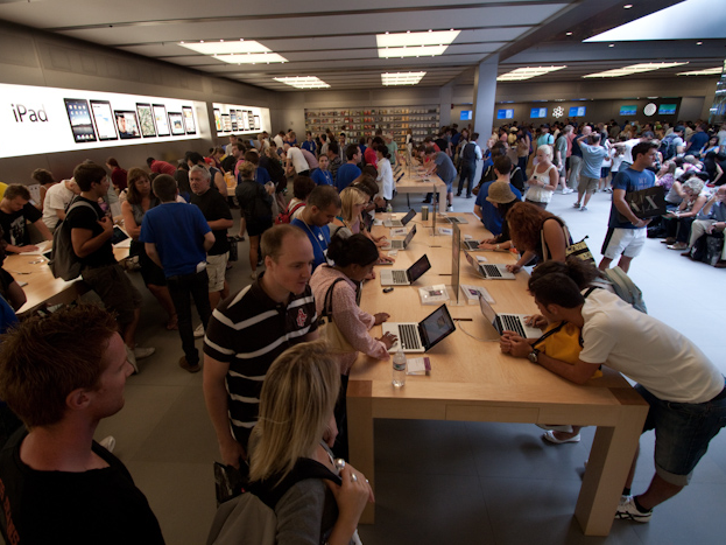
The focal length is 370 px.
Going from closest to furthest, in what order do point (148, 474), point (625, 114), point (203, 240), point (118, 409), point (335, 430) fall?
point (118, 409), point (335, 430), point (148, 474), point (203, 240), point (625, 114)

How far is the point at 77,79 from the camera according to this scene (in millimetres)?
6728

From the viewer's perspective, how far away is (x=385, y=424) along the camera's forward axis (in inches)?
108

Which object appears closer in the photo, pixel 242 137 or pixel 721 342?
pixel 721 342

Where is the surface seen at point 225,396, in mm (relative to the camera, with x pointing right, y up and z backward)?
(-587, -528, -1604)

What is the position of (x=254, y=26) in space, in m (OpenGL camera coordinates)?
(-1.70, 3.87, -5.90)

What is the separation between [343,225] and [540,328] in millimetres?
1749

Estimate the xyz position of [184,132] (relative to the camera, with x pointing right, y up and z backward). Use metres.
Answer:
(-5.01, 3.94, -10.57)

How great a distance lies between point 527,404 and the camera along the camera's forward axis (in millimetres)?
1732

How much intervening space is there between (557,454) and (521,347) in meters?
0.97

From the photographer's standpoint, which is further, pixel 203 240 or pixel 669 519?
pixel 203 240

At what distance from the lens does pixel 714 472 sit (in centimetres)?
226

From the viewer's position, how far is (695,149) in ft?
35.4

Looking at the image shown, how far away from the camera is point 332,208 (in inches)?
104

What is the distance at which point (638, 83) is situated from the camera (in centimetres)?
1954

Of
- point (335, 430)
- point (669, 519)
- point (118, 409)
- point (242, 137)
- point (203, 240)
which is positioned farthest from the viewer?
point (242, 137)

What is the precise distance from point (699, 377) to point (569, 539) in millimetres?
1050

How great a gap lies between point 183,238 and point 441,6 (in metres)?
4.79

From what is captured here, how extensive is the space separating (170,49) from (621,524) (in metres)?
9.72

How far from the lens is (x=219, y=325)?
147cm

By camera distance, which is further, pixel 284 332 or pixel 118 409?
pixel 284 332

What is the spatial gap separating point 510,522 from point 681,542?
2.73 feet

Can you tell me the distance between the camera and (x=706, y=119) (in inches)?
786
